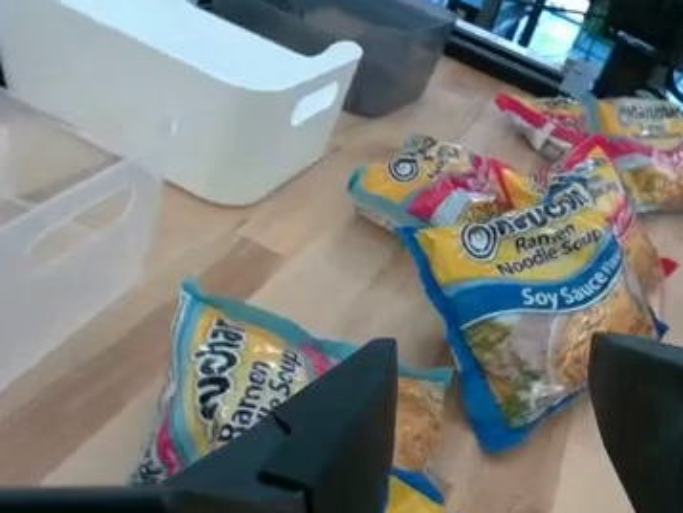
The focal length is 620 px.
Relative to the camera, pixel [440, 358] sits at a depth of 32.4cm.
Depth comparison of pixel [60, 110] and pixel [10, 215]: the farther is pixel [60, 110].
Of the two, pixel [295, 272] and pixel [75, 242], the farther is pixel [295, 272].
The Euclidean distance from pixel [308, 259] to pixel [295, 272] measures 1.6cm.
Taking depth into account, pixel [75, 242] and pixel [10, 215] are 7.9cm apart.
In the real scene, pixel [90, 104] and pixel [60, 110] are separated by 2.5cm, point to point.
